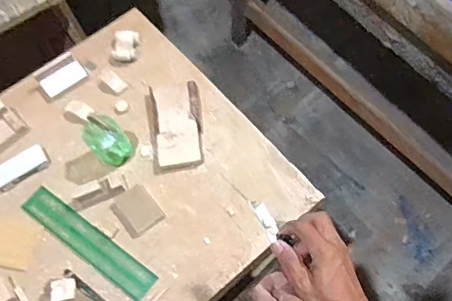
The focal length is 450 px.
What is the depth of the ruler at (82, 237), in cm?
69.9
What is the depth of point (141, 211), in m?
0.713
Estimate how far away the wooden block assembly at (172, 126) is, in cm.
76.9
